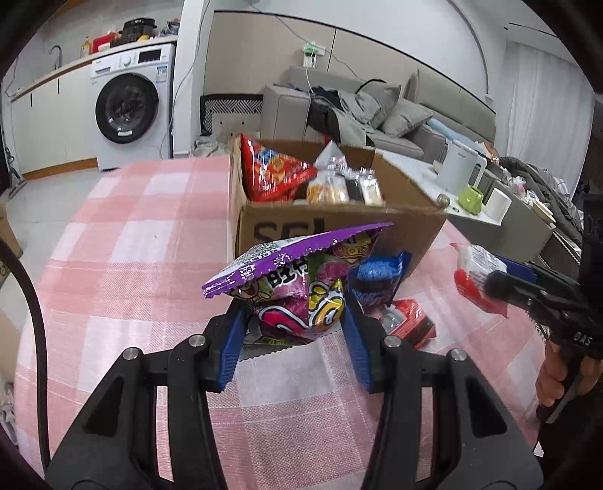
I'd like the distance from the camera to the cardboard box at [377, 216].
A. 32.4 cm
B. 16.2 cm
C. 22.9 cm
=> C
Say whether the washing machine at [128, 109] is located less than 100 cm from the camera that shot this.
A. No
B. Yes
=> A
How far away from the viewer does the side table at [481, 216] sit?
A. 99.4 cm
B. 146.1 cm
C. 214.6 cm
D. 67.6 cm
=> A
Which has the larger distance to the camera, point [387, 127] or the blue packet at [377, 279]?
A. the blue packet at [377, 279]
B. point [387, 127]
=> B
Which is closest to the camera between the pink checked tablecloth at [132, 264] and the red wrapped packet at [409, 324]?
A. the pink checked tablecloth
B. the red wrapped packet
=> B
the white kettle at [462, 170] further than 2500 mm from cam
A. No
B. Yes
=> A
